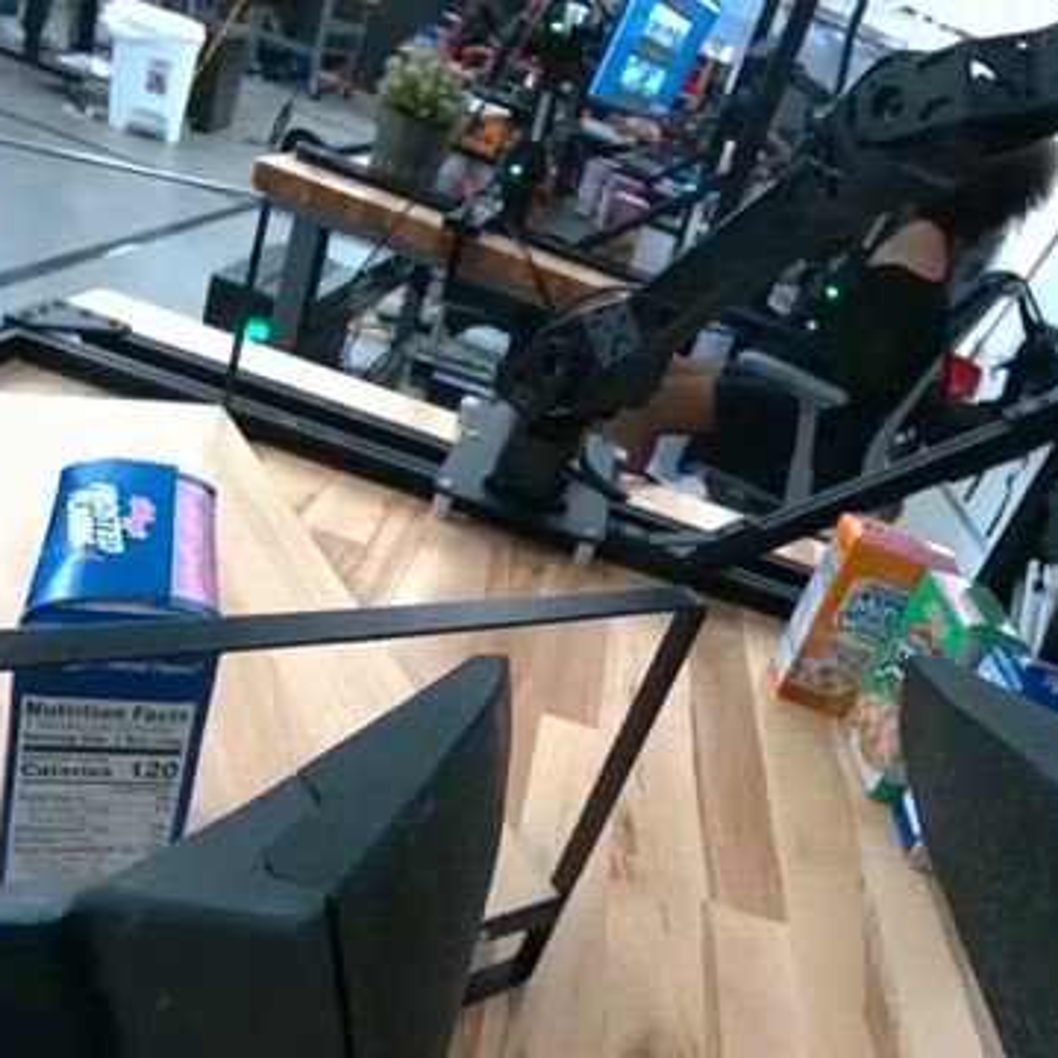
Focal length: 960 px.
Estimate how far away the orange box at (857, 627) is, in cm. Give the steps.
Actual size ≈ 12.8 cm
Opposite edges: (818, 705), (905, 532)
Size in pixels = √((905 − 818)² + (705 − 532)²) = 194 px
Distance from the camera = focal length × actual size ÷ size in pixels = 960 × 12.8 ÷ 194 = 63.3 cm
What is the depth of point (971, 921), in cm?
9.0
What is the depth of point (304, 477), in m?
0.665
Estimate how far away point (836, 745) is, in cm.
60.6
